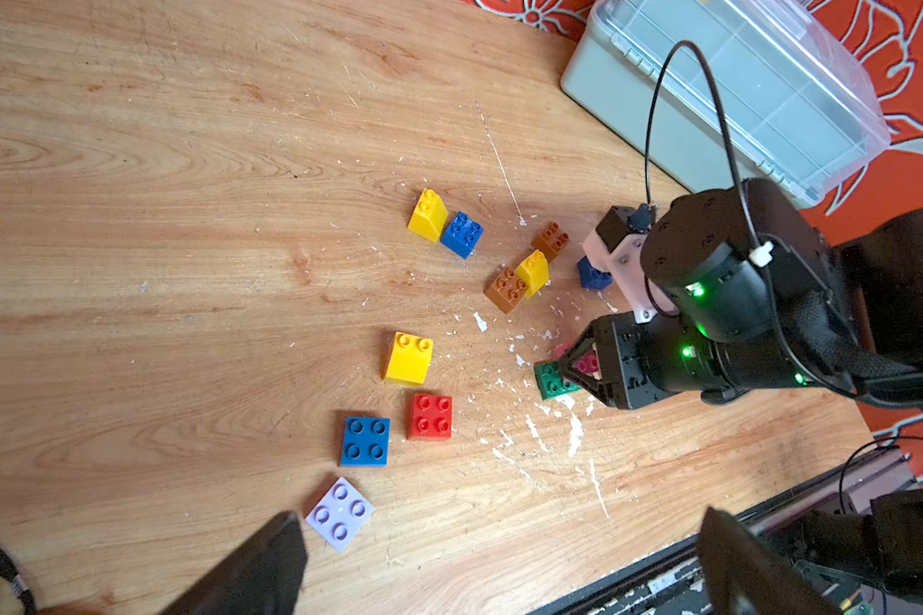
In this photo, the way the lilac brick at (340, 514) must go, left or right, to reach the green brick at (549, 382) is right.
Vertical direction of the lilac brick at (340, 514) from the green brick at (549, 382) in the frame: down
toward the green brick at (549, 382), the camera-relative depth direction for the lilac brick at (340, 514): farther
